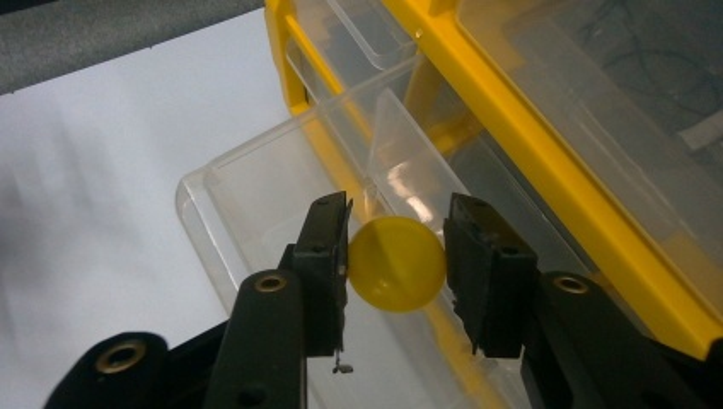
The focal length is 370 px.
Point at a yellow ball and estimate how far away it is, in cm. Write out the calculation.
Location: (398, 264)
Opposite edges: (397, 217), (397, 311)
Span in pixels = 311 - 217 = 94 px
Real span ≈ 2.2 cm
Depth = focal length * real span / span in pixels = 370 * 2.2 / 94 = 8.7 cm
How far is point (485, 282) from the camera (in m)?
0.074
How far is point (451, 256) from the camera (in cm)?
9.1
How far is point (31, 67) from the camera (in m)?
1.018
